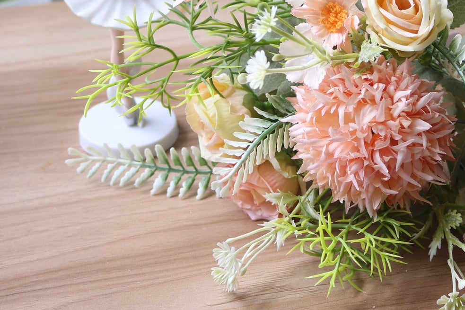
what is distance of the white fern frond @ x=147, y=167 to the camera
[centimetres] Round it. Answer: Estimated at 50 centimetres.
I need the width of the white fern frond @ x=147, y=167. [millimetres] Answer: Approximately 21 millimetres.
